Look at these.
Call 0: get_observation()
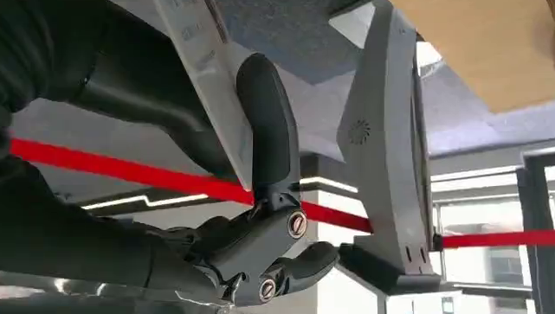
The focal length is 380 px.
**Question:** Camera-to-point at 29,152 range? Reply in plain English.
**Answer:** Around 0.578 m.

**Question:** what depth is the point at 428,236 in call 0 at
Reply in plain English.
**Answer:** 1.465 m from the camera.

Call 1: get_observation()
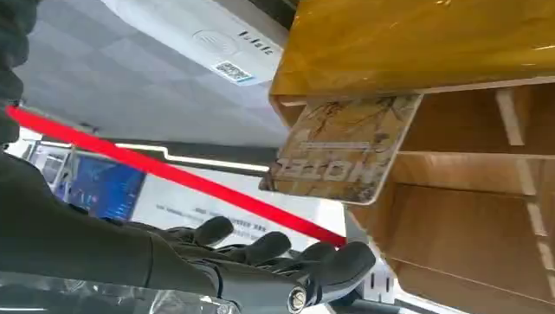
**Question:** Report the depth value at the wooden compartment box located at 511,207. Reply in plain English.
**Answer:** The depth is 0.217 m.

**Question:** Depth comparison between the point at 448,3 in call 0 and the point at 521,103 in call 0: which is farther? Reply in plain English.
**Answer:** The point at 521,103 in call 0 is farther.

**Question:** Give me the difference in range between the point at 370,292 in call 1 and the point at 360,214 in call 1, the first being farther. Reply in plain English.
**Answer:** Just about 0.991 m.

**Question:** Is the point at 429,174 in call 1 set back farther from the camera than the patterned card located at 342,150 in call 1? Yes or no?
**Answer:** yes

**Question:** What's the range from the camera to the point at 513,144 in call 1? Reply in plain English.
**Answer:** It's roughly 0.133 m from the lens.

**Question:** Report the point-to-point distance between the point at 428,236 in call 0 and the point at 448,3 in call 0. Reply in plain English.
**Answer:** About 1.308 m, straight-line.

